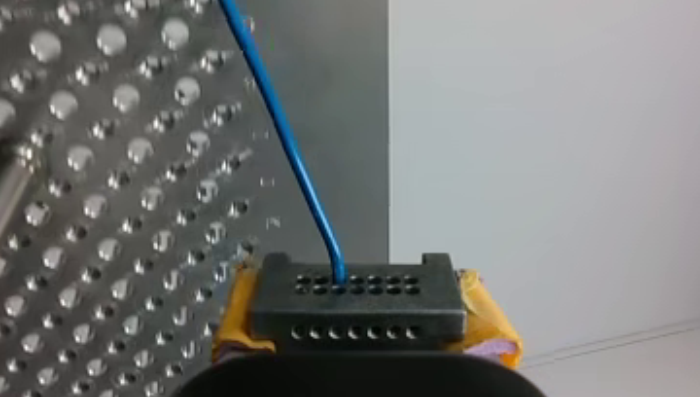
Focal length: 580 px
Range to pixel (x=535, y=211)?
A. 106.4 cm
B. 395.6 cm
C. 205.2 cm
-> A
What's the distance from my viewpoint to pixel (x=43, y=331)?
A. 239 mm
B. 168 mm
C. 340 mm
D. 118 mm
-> A
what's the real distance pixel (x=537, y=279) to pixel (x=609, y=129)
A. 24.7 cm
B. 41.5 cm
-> B
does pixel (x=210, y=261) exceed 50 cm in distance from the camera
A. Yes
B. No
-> B
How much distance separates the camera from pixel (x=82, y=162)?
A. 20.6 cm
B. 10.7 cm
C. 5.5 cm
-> A
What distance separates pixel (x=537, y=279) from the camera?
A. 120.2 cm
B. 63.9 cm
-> A
